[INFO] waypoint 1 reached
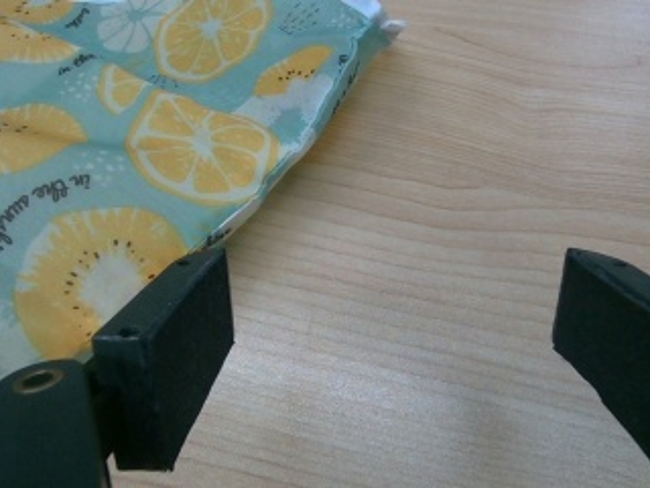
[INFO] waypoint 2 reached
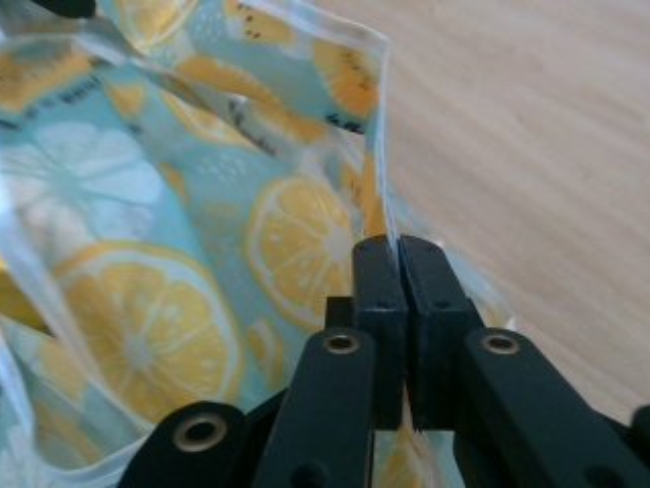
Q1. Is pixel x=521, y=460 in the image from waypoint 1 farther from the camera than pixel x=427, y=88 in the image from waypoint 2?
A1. No

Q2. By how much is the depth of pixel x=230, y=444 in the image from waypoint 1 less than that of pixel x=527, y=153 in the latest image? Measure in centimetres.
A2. 12.0 cm

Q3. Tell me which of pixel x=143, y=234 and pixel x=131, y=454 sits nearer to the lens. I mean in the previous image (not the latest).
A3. Pixel x=131, y=454

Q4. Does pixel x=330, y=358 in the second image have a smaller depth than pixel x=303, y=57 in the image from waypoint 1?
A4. Yes

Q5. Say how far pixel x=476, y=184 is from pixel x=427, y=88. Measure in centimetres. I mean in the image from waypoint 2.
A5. About 8.5 cm

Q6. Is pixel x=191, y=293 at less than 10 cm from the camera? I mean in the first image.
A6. Yes

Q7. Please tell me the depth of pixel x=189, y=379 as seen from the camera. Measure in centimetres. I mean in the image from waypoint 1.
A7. About 7.8 cm

